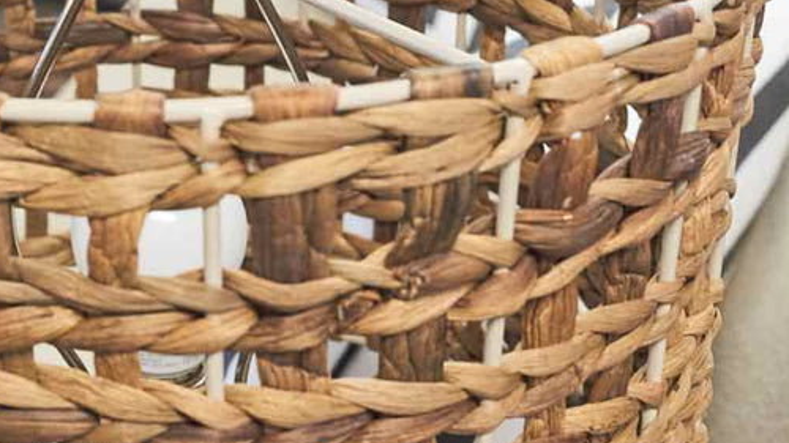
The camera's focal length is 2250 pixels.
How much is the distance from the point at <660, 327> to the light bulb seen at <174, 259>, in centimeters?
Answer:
Somewhere around 21.1 cm.
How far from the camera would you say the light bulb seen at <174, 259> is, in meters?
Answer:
0.772 m, roughly.
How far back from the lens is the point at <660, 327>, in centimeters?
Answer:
60.6 cm or so.
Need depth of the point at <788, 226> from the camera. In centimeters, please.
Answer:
About 90.3 cm from the camera.
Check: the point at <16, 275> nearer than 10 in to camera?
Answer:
No.
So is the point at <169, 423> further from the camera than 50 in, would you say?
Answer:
No.
